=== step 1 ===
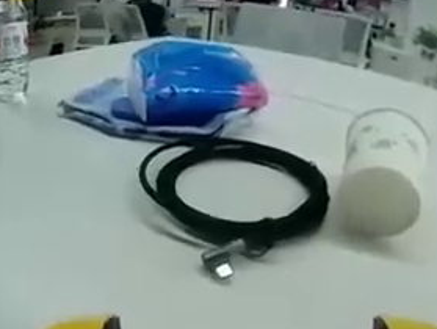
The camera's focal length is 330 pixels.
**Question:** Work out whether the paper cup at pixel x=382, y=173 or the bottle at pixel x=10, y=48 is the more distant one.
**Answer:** the bottle

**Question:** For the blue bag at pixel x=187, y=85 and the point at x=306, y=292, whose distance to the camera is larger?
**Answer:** the blue bag at pixel x=187, y=85

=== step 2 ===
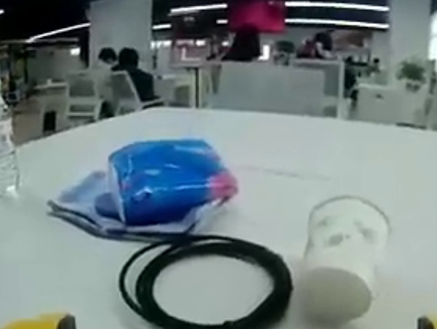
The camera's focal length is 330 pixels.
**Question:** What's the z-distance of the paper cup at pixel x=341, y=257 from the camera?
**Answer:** 20.0 cm

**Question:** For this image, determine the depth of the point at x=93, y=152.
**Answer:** 68.8 cm

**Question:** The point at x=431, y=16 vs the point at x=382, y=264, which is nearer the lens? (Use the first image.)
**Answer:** the point at x=382, y=264

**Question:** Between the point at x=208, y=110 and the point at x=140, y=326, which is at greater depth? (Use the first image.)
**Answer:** the point at x=208, y=110

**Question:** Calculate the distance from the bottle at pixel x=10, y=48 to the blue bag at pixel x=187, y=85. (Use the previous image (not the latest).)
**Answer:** 28.3 cm

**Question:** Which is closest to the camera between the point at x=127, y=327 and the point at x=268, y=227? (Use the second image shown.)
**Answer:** the point at x=127, y=327

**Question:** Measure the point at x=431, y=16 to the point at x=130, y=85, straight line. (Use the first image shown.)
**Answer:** 498.4 cm

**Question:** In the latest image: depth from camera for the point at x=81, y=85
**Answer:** 313.1 cm

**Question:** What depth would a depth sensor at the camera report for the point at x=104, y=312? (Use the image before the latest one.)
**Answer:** 14.6 cm

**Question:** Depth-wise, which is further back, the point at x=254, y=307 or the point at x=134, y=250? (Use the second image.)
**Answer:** the point at x=134, y=250

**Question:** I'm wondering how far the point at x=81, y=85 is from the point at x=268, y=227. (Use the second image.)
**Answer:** 324.5 cm

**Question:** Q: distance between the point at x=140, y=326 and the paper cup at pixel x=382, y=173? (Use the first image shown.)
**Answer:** 15.9 cm

